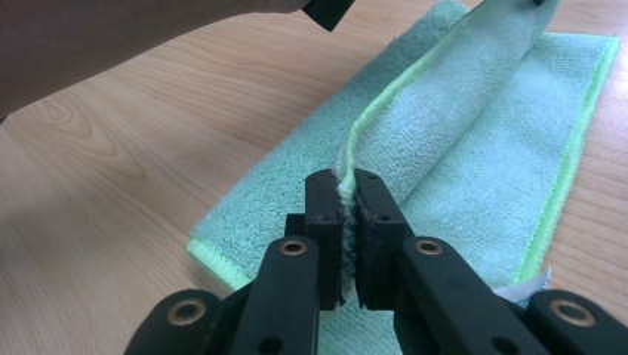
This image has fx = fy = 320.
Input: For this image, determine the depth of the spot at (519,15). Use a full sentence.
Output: From the lens, the spot at (519,15) is about 0.187 m away.
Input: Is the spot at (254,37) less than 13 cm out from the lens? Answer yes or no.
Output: No
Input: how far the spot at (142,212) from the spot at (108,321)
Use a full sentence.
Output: The 3D distance between the spot at (142,212) and the spot at (108,321) comes to 0.059 m.
